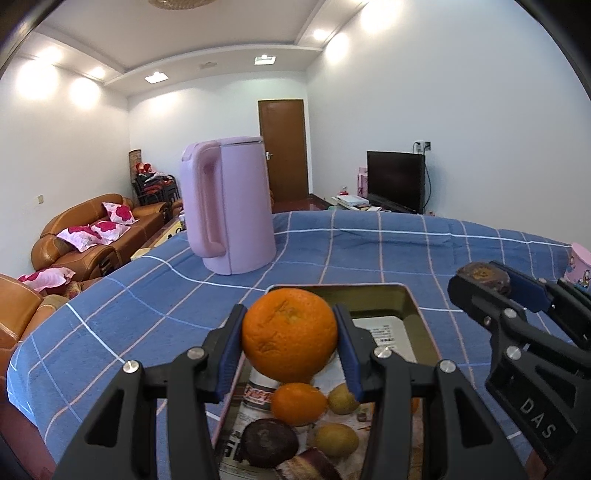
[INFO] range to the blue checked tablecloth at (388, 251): 0.360m
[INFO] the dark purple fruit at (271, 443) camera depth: 0.101m
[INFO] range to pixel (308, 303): 0.098m
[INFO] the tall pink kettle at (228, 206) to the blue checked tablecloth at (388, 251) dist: 0.267m
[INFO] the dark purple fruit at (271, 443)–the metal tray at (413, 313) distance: 0.165m
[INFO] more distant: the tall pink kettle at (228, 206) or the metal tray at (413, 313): the tall pink kettle
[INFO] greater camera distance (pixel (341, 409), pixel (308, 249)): pixel (308, 249)
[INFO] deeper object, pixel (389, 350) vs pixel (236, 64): pixel (236, 64)
